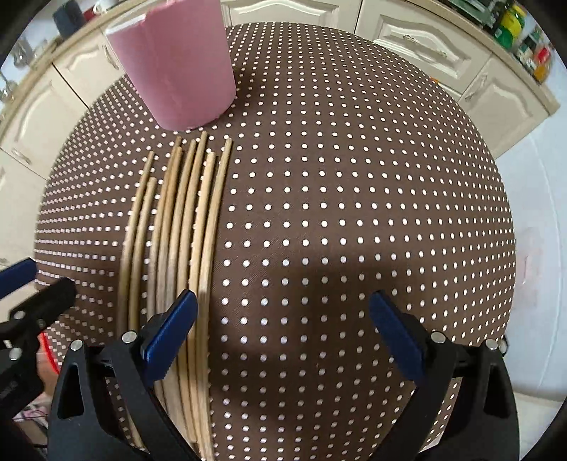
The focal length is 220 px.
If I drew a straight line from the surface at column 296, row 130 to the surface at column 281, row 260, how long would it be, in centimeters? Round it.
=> Approximately 9 cm.
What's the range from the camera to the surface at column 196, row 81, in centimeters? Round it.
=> Approximately 12 cm.
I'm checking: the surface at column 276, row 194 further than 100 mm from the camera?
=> Yes.
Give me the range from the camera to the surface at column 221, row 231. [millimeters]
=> Approximately 128 mm.
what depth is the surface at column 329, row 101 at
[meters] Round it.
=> Approximately 0.16 m.
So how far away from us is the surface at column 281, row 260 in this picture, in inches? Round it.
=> Approximately 5 in.
